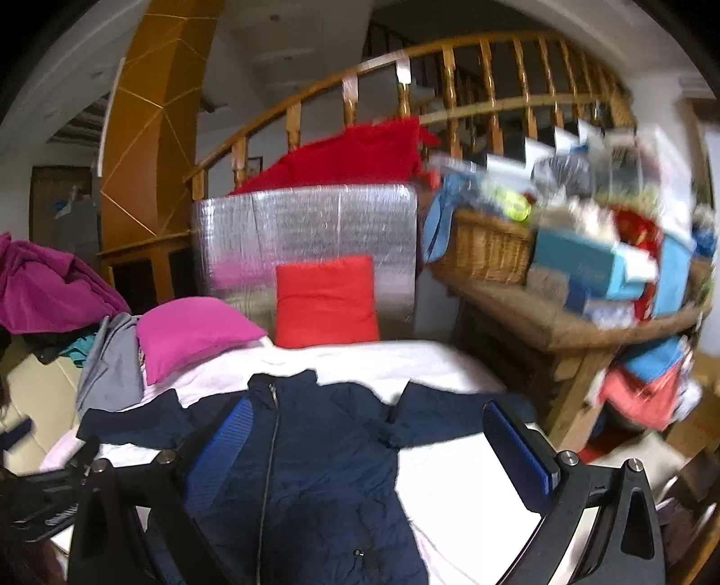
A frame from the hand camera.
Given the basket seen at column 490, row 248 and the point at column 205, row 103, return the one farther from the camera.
point at column 205, row 103
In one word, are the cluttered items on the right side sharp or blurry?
Blurry
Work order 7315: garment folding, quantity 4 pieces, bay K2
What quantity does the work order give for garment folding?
4 pieces
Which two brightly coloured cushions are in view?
a pink one and a red one
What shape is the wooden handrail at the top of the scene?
It is a long curve that rises from left to right.
